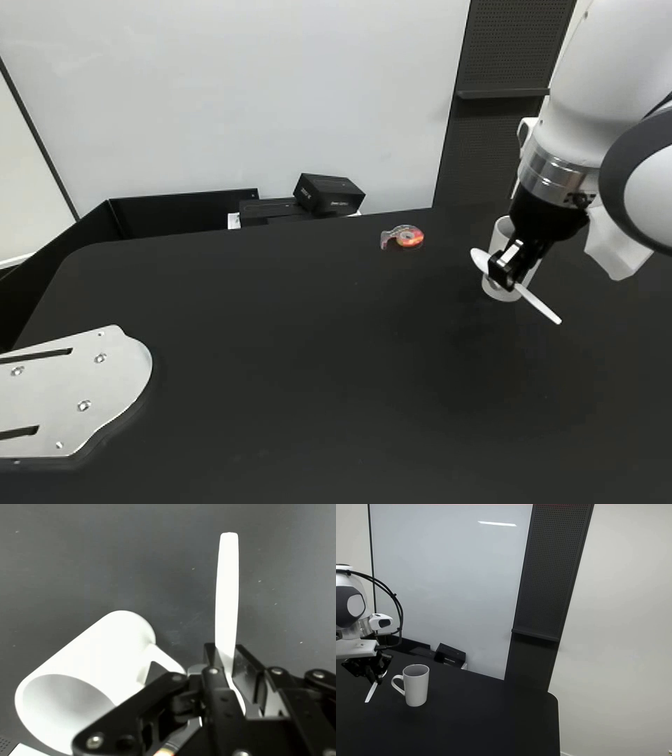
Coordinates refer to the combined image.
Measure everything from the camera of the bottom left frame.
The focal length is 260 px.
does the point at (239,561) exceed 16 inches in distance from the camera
No
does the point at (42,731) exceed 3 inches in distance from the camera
Yes
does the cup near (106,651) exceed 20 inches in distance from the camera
No
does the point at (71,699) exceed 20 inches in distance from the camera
No
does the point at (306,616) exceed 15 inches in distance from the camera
No
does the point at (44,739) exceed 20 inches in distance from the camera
No
